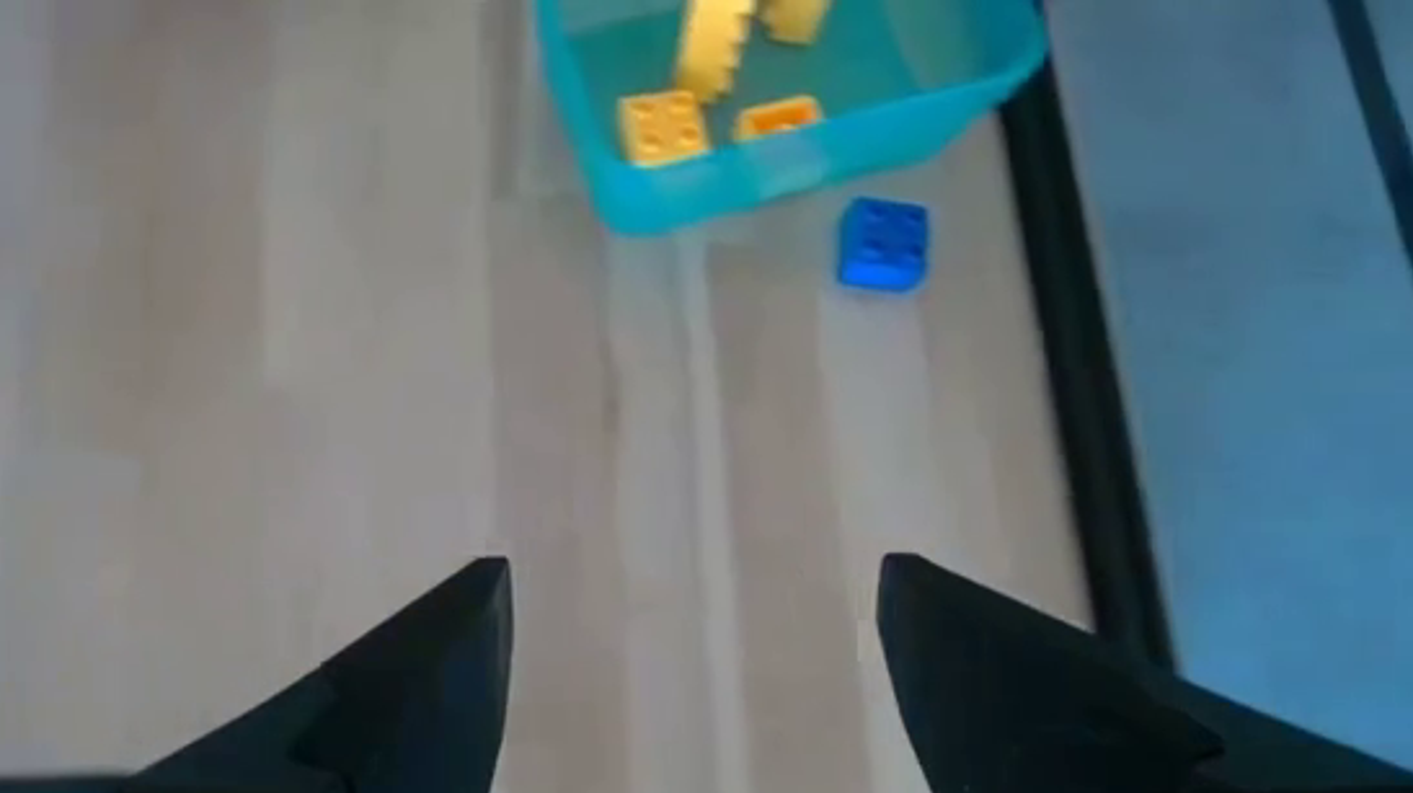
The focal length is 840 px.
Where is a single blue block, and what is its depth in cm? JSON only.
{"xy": [884, 244], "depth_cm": 35.0}
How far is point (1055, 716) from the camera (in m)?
0.07
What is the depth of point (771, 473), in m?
0.35
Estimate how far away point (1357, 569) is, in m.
1.17
